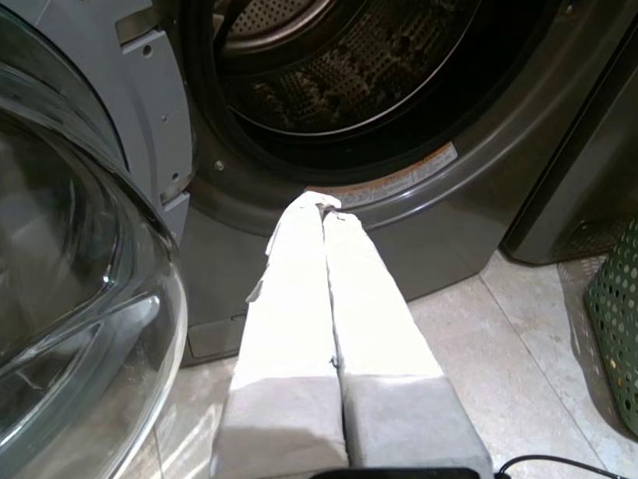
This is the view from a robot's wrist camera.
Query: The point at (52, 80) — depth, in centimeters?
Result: About 30.7 cm
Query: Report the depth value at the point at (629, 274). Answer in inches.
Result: About 35.1 in
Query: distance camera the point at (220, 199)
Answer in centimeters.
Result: About 61.3 cm
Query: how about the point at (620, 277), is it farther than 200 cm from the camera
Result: No
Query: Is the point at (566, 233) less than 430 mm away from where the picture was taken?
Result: No
